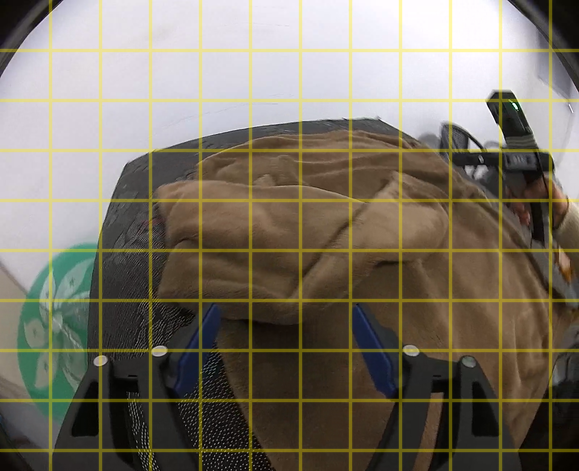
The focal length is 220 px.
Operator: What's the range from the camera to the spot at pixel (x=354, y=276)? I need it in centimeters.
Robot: 15.7 cm
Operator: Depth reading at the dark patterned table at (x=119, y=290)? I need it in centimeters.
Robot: 18.0 cm
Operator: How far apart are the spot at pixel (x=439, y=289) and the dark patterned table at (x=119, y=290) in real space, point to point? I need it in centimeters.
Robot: 32.1 cm
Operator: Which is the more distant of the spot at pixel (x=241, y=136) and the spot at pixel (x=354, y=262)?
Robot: the spot at pixel (x=241, y=136)
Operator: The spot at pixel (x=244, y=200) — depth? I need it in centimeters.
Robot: 19.0 cm
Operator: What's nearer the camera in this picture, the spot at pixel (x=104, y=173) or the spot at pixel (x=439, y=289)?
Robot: the spot at pixel (x=439, y=289)
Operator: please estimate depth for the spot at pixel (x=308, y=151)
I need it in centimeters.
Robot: 34.2 cm
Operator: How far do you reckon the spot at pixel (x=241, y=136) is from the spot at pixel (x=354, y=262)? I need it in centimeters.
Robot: 40.6 cm
